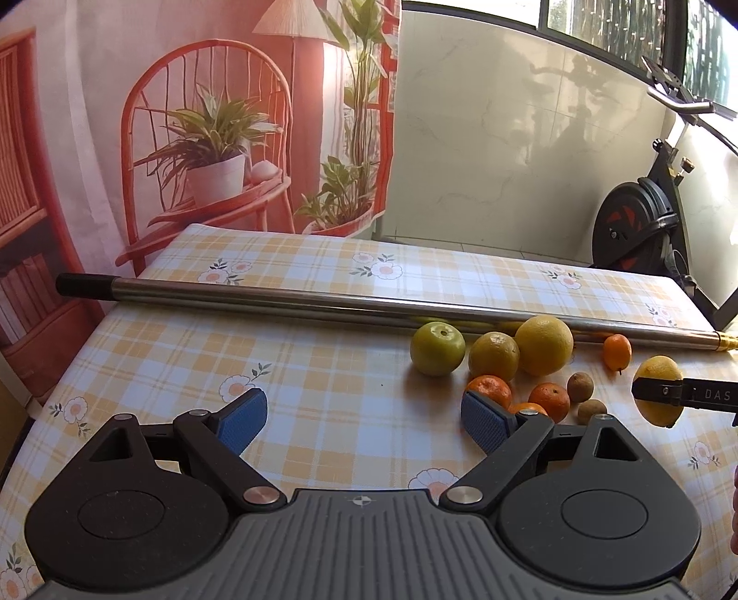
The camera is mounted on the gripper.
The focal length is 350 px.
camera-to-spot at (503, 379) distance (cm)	27.0
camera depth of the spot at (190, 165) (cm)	54.0
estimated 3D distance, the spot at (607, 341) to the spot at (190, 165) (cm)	70.2
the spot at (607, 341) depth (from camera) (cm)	30.4
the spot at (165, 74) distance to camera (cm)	39.6
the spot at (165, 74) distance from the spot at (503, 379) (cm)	64.7
